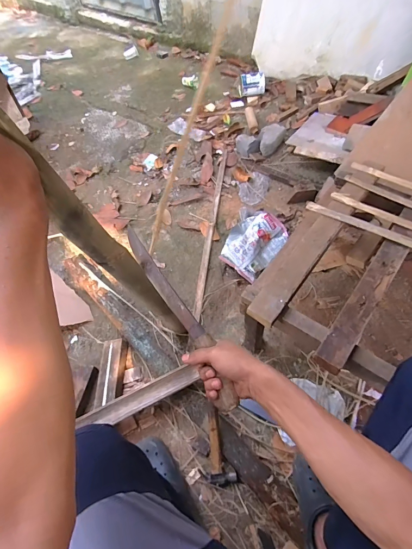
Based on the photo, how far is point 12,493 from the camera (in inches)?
8.00

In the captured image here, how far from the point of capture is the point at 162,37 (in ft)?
7.15

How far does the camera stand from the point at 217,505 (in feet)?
2.42

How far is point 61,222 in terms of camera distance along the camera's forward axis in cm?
37.8

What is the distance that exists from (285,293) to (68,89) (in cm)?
201.4

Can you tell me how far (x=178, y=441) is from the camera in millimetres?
844

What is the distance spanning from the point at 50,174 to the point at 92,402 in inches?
30.27

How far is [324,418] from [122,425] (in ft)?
2.13

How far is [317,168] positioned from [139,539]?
1.40 metres

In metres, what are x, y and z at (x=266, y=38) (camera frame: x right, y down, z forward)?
(0.339, -1.333, 1.753)

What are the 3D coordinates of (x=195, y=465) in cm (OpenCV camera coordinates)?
(-2.8, 49.7, 80.7)

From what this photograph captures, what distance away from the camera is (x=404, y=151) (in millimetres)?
1214

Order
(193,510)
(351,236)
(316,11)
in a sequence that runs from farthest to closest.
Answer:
(316,11)
(351,236)
(193,510)

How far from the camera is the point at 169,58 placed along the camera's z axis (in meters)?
2.02

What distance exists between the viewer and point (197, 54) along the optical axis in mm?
1989

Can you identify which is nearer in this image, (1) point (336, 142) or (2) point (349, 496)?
(2) point (349, 496)

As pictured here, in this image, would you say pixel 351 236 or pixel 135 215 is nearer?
pixel 351 236

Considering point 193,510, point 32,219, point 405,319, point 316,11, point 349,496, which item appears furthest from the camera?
point 316,11

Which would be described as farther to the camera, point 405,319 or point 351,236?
point 351,236

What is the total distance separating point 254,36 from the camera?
1.83 meters

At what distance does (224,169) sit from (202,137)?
269mm

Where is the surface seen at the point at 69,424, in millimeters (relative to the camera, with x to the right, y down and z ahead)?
(-108, 119, 245)

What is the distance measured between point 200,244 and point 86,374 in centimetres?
61.0
